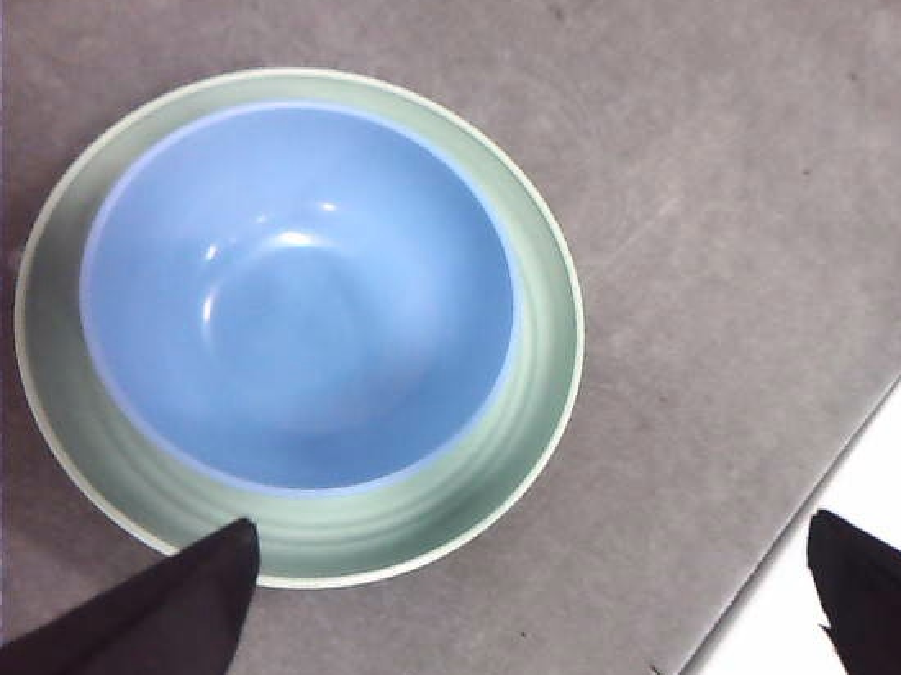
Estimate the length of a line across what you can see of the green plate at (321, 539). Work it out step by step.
Real size ≈ 20.2 cm
Edges: (29, 238), (569, 412)
Size in pixels = √((569 - 29)² + (412 - 238)²) = 567 px
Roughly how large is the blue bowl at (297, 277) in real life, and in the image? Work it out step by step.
Real size ≈ 14.1 cm
Edges: (81, 296), (513, 296)
Size in pixels = 513 - 81 = 432 px
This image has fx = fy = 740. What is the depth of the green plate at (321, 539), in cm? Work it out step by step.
Depth = focal length · real size / size in pixels = 740 · 20.2 / 567 = 26.4 cm
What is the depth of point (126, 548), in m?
0.260
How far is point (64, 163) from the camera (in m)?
0.288
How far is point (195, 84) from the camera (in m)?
0.286
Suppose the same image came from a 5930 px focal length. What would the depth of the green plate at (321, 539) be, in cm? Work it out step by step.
Depth = focal length · real size / size in pixels = 5930 · 20.2 / 567 = 211.3 cm
